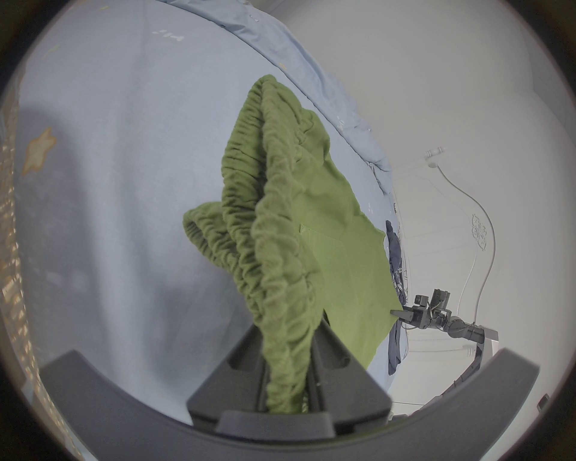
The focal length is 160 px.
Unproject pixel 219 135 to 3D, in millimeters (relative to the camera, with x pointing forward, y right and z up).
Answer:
(126, -66, 90)

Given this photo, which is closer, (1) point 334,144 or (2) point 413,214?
(1) point 334,144

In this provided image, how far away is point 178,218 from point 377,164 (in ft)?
2.876

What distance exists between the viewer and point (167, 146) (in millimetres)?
90

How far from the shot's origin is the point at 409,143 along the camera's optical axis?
104.5 cm

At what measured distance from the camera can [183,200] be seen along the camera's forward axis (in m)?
0.095

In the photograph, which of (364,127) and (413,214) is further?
(413,214)

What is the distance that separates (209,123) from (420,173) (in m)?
1.410

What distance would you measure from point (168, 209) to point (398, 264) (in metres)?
0.713

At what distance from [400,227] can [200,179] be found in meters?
1.224

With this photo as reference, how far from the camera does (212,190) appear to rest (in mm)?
113

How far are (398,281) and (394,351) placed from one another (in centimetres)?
31.6

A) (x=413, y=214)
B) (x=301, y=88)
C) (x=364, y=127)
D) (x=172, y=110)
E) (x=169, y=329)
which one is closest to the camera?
(x=169, y=329)

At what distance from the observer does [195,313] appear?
0.085 meters

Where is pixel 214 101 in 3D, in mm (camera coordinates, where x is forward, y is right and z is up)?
(127, -79, 139)

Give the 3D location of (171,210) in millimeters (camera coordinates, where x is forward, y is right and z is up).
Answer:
(88, -78, 13)

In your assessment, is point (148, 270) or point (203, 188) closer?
point (148, 270)

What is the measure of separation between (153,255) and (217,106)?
157mm

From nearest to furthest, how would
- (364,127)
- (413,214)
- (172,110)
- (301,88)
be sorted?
(172,110)
(301,88)
(364,127)
(413,214)

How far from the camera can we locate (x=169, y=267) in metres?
0.081

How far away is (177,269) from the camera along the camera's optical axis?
3.32 inches

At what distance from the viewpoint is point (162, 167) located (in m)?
0.086

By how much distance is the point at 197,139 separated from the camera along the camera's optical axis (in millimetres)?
110
